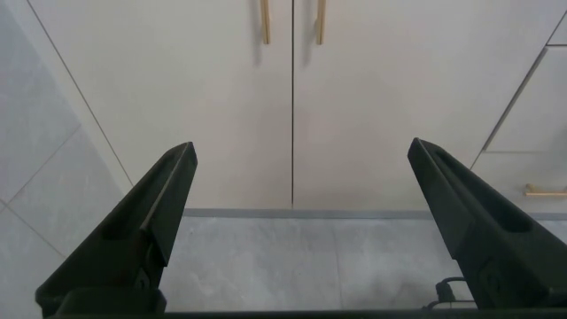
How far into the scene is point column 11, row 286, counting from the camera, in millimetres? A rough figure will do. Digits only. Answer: 445
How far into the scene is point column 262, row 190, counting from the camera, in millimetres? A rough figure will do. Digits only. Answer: 710
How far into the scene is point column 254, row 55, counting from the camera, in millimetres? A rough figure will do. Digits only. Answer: 471
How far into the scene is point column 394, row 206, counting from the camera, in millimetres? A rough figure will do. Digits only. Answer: 735
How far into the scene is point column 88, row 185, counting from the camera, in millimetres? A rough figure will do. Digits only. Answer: 602
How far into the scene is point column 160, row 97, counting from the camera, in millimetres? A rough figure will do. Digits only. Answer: 535
